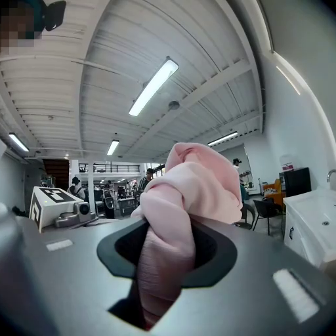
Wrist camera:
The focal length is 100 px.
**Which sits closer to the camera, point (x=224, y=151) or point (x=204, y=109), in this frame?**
point (x=204, y=109)

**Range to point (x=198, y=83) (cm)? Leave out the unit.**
142

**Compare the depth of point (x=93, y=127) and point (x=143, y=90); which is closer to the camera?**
point (x=143, y=90)

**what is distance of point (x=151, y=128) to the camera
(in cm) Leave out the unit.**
270

